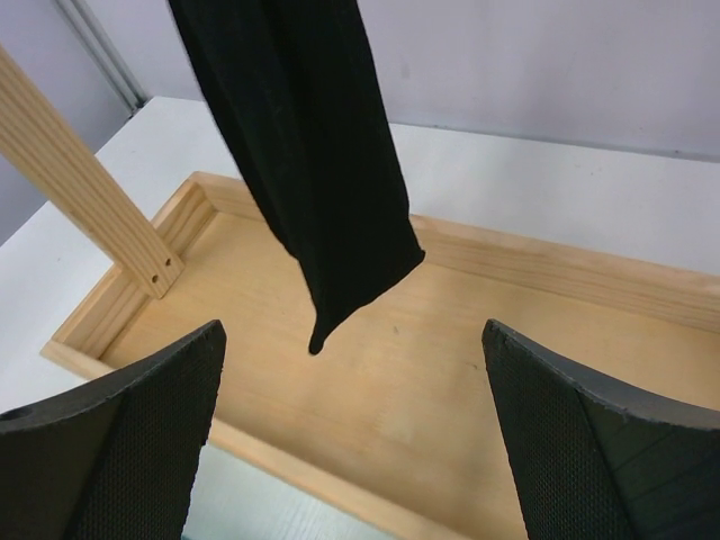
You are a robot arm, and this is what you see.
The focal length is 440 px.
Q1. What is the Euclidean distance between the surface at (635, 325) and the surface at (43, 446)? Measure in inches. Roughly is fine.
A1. The distance is about 15 in.

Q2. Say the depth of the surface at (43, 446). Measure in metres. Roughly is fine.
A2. That's 0.06 m.

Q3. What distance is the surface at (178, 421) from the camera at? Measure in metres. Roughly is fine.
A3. Roughly 0.11 m.

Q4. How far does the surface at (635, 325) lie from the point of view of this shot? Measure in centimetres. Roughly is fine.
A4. 34 cm, roughly.

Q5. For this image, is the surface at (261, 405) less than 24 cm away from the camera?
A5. no

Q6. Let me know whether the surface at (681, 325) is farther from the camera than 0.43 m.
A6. no

